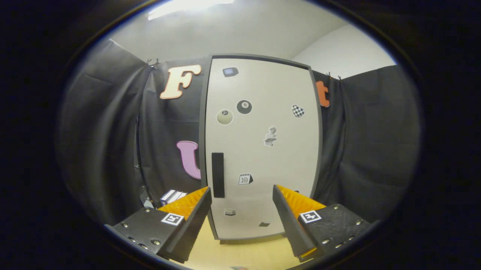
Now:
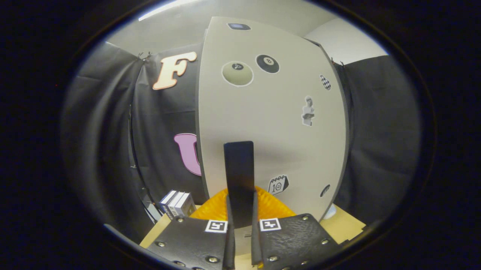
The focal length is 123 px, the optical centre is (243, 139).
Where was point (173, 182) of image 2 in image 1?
[172, 182]
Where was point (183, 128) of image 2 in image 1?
[185, 136]
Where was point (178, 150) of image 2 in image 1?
[179, 155]
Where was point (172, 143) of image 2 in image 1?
[174, 149]
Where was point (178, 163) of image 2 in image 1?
[178, 166]
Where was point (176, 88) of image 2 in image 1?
[181, 100]
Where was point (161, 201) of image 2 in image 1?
[162, 198]
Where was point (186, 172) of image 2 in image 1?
[185, 175]
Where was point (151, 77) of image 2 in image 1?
[158, 85]
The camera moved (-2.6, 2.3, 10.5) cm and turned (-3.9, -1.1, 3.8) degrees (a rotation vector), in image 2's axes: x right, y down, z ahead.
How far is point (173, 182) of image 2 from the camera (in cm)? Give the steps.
Same point in image 1: (172, 182)
Lens distortion: too large to triangulate
Depth by eye ≈ 60.2 cm
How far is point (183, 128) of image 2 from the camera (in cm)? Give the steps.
Same point in image 1: (185, 136)
Lens distortion: too large to triangulate
Depth by eye ≈ 59.4 cm
